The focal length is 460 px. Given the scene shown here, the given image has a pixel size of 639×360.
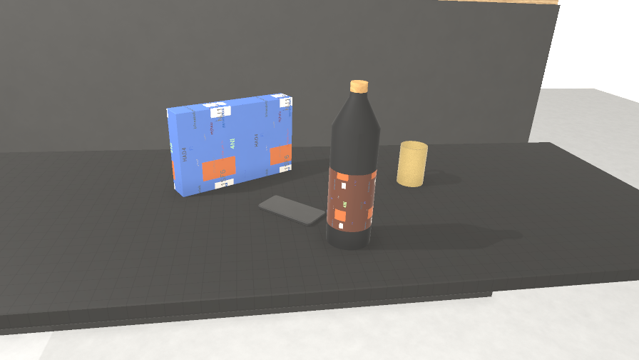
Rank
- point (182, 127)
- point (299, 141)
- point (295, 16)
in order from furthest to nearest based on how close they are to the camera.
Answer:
point (299, 141)
point (295, 16)
point (182, 127)

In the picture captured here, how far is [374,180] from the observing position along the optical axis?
832 mm

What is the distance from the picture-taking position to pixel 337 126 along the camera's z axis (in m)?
0.790

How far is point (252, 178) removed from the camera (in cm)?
114.6

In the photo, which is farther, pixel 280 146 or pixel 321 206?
pixel 280 146

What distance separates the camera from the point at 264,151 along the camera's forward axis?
3.746 ft

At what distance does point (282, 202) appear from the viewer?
1.022m

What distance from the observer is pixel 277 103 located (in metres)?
1.116

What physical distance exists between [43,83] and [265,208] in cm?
82.4

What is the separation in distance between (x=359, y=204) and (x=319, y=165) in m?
0.440

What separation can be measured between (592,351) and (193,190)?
1.555m

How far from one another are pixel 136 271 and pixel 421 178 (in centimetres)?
69.9

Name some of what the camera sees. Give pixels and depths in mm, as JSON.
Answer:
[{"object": "box", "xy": [229, 141], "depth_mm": 1070}, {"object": "mug", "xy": [411, 163], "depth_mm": 1123}, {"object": "phone", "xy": [292, 210], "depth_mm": 990}, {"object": "bottle", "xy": [352, 171], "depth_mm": 802}]

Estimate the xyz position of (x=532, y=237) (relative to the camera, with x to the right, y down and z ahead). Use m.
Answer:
(0.439, 0.118, 0.939)

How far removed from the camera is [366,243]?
0.879 meters

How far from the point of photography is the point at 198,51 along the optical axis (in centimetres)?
135.0

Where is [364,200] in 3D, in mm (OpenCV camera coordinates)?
(83, 37, 831)

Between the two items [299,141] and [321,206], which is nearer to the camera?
[321,206]
